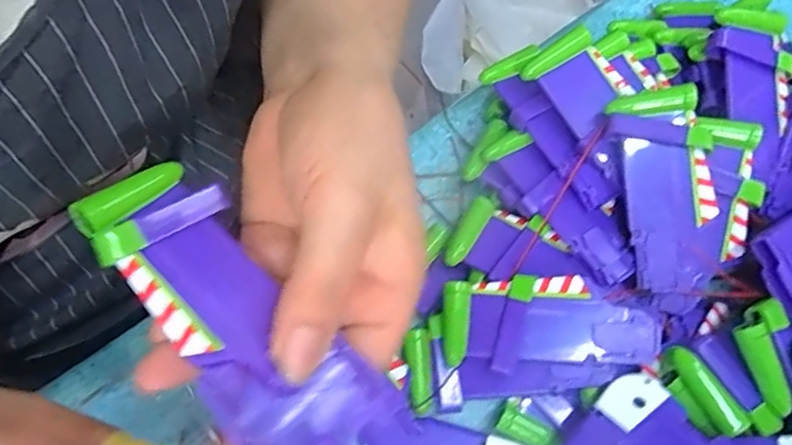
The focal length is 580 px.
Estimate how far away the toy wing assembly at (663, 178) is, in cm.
26.4
